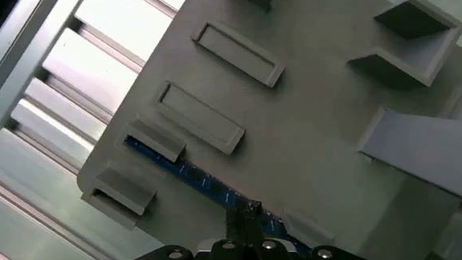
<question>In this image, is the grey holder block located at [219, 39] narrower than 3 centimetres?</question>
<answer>Yep</answer>
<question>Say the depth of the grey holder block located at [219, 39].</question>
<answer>Approximately 19.3 centimetres</answer>
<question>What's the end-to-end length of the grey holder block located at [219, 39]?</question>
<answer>Approximately 5.4 centimetres</answer>
